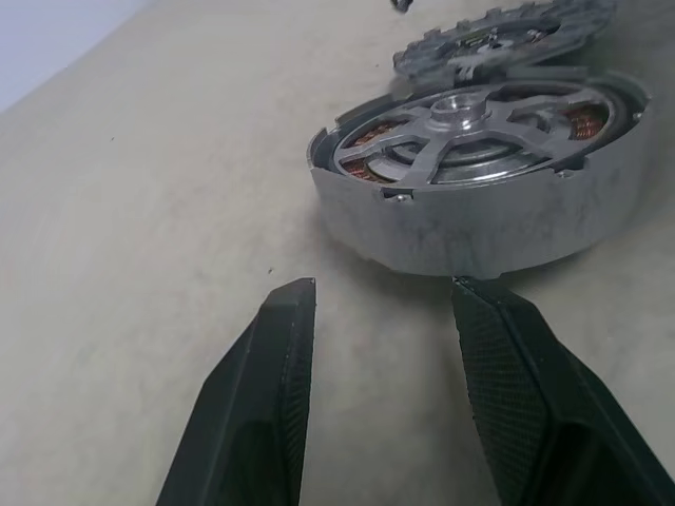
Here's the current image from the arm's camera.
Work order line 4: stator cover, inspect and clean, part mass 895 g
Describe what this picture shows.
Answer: Two dark gripper fingers reach toward a round metal part with spokes and copper-coloured windings, with another metal part behind it on a pale surface.
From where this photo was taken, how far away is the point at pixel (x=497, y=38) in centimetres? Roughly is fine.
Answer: 17
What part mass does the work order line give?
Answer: 895 g
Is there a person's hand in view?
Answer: No, there isn't.
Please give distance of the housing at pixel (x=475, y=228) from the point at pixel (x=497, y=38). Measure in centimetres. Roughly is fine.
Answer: 12
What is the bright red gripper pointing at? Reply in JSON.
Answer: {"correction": "the gripper is black, not bright red", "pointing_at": "a round grey metal part with a spoked top"}
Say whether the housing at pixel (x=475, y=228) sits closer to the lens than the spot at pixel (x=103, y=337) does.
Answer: yes
